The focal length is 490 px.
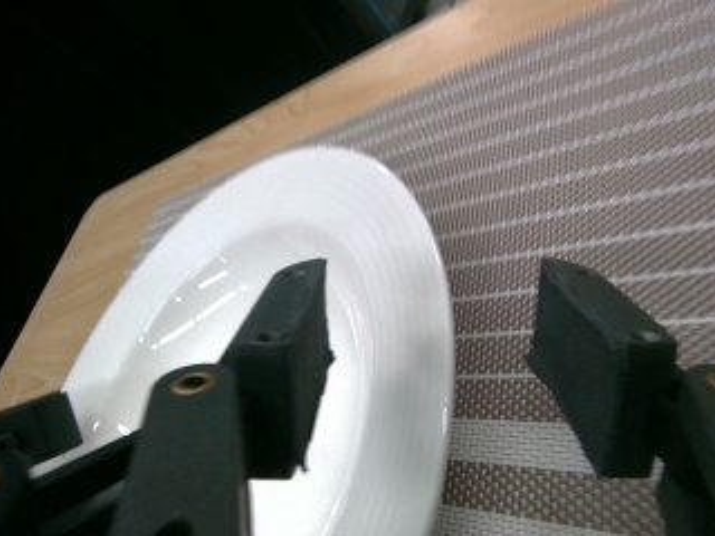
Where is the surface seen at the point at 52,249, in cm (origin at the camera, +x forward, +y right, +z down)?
(113.2, -68.0, -4.3)

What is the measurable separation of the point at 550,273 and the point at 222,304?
0.165 metres

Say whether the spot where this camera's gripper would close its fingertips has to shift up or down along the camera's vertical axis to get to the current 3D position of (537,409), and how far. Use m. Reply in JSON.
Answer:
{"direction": "down", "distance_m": 0.031}

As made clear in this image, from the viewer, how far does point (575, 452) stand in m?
0.113

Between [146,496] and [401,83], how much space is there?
23.0 cm

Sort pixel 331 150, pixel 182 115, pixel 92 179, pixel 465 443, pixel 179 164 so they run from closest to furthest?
pixel 465 443 < pixel 331 150 < pixel 179 164 < pixel 92 179 < pixel 182 115

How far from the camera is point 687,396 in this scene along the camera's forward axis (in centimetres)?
6.2

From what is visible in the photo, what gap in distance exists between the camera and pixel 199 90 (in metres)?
1.311

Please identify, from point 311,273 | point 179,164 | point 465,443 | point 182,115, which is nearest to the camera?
point 311,273

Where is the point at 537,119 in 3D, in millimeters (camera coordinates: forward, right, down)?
(172, 65, -54)

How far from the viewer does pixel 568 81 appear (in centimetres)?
17.0

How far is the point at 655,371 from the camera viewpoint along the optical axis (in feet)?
0.216

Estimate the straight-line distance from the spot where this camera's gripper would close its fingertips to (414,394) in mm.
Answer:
23

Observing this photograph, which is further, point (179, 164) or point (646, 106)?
point (179, 164)

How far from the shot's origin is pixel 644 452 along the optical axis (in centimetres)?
7.0

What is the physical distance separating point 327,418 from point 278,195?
90 mm

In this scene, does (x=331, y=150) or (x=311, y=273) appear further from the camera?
(x=331, y=150)

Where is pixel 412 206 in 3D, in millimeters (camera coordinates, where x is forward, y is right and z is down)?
(140, 16, -18)

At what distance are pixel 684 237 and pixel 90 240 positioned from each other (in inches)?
18.94

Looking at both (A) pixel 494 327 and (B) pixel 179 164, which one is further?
(B) pixel 179 164

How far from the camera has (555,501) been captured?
112 mm

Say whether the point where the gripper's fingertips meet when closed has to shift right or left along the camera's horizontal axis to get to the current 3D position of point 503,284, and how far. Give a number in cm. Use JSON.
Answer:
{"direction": "right", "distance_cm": 2.9}

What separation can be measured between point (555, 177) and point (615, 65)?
0.152 ft

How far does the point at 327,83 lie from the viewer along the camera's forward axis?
302 millimetres

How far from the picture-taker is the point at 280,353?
72 mm

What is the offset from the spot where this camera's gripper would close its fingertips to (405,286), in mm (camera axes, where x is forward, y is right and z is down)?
(17, -4, -1)

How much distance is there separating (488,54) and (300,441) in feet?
0.624
